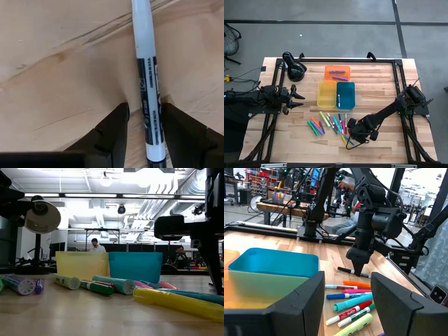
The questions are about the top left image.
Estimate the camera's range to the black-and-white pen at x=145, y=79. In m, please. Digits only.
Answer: 0.087
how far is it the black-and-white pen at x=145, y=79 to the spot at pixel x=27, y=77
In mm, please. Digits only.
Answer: 56
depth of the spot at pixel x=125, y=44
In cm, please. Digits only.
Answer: 8.7
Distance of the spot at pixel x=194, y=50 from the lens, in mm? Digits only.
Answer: 85
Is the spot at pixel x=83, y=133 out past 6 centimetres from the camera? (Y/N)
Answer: Y.
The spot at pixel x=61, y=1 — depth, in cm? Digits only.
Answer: 8.2
